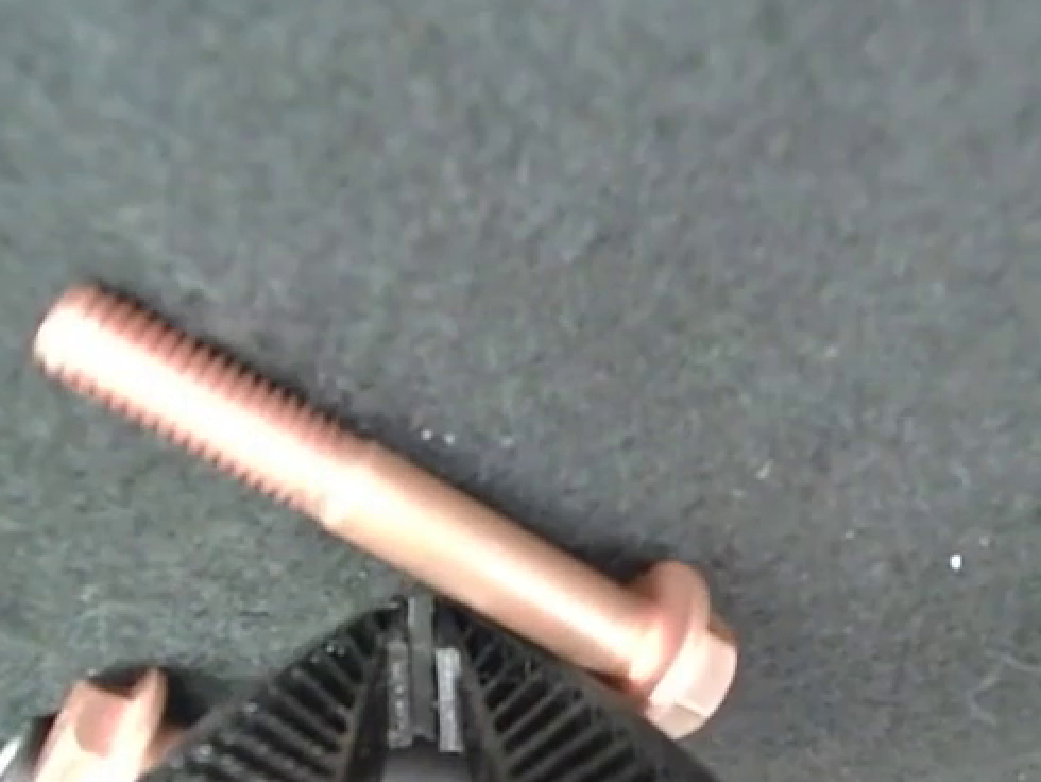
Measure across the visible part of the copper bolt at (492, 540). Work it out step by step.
Physical span ≈ 9.5 cm
Opposite edges: (67, 293), (732, 680)
Apparent span = √((732 − 67)² + (680 − 293)²) = 769 px
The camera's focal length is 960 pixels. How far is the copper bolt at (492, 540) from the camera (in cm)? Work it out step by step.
Distance from the camera = focal length × physical span ÷ apparent span = 960 × 9.5 ÷ 769 = 11.9 cm
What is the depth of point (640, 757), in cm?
9.4
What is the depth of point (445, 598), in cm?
12.9
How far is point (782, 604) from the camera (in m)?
0.14
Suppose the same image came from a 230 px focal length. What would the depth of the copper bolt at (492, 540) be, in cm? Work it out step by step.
Distance from the camera = focal length × physical span ÷ apparent span = 230 × 9.5 ÷ 769 = 2.8 cm
